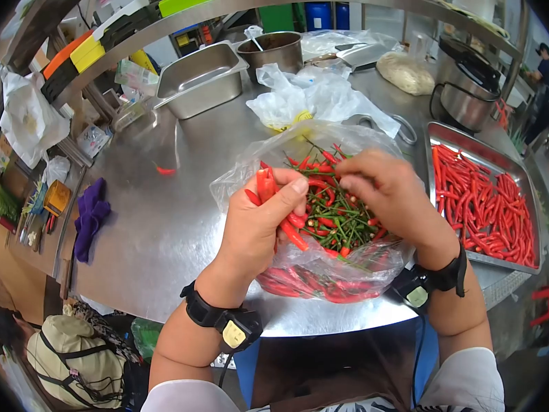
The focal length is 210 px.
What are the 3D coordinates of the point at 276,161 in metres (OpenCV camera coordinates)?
(0.003, -0.072, 0.338)

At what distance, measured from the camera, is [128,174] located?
46.3cm

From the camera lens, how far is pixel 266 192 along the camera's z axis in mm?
196

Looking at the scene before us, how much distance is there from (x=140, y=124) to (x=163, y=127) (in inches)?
5.68

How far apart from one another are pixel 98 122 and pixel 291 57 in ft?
2.874

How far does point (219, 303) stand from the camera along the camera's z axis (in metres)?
0.207

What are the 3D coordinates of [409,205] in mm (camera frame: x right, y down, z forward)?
(131, 0, 174)

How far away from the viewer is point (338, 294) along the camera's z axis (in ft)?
0.759

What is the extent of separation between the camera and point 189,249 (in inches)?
13.54

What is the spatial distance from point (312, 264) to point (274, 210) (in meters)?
0.088

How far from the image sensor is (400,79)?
436mm

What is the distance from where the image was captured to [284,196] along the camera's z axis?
0.616 ft

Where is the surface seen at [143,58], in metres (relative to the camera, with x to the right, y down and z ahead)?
(-0.739, -0.822, 0.798)

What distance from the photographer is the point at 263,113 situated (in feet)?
1.417

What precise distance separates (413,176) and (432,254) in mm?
87

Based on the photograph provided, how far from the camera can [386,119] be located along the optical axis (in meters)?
0.378

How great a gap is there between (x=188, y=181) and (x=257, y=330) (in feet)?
1.082

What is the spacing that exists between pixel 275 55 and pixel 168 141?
368 millimetres
